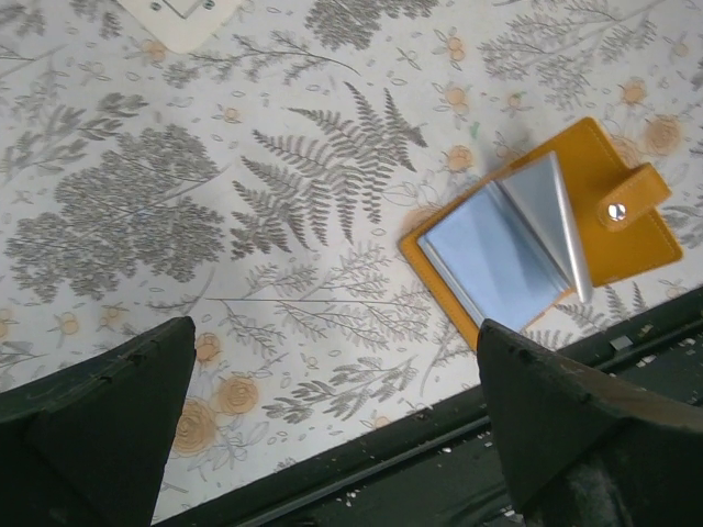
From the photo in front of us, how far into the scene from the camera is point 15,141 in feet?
1.00

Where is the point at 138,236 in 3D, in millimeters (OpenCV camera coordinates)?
(-144, -18, 315)

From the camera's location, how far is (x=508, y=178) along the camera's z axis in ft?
1.04

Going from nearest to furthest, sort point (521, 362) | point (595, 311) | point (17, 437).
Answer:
point (17, 437)
point (521, 362)
point (595, 311)

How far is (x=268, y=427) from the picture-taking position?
325mm

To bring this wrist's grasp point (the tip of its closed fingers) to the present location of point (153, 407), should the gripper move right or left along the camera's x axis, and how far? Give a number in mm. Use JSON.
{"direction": "left", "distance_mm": 43}

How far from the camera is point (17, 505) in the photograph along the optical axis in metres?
0.07

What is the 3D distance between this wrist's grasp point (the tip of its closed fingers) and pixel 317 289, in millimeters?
179

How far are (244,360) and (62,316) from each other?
0.413 ft

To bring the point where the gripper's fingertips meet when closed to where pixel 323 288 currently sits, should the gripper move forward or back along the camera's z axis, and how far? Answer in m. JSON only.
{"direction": "forward", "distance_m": 0.178}

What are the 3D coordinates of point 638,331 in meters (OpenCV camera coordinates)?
(0.213, 0.050, 0.352)

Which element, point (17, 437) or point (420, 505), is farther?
point (420, 505)

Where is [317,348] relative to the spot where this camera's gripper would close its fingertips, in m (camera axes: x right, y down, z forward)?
(-0.017, 0.039, 0.179)

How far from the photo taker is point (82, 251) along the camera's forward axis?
0.31 metres

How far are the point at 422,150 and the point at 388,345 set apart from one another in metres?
0.14

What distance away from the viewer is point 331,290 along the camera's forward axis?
0.33 meters

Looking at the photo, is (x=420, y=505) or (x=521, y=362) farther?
(x=420, y=505)

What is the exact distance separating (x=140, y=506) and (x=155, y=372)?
1.20 inches

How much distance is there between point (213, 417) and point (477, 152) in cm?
26.1

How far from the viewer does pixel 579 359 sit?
35.1 centimetres

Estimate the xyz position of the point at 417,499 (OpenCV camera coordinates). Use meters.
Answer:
(0.047, 0.168, 0.335)

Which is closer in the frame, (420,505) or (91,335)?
(91,335)

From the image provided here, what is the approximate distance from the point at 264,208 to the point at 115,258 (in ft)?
0.35

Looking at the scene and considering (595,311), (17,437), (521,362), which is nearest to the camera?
(17,437)

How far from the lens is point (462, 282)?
326mm

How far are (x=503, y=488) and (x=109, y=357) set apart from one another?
321 millimetres

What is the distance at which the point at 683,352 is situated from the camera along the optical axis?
0.35 meters
